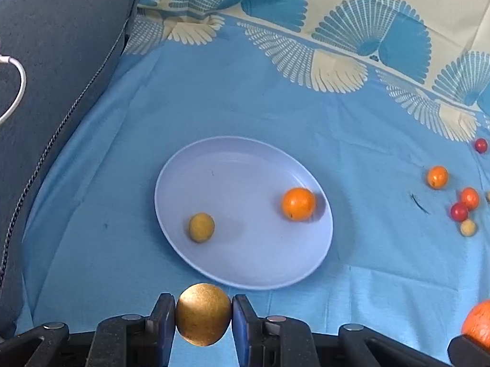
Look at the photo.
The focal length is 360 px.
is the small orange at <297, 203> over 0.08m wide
no
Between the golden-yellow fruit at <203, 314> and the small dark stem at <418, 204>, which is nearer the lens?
golden-yellow fruit
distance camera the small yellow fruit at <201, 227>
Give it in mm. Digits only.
354
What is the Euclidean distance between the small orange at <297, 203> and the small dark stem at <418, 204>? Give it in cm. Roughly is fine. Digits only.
22
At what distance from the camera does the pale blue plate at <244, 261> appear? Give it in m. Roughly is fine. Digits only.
0.36
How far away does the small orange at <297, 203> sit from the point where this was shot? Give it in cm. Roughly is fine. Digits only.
38
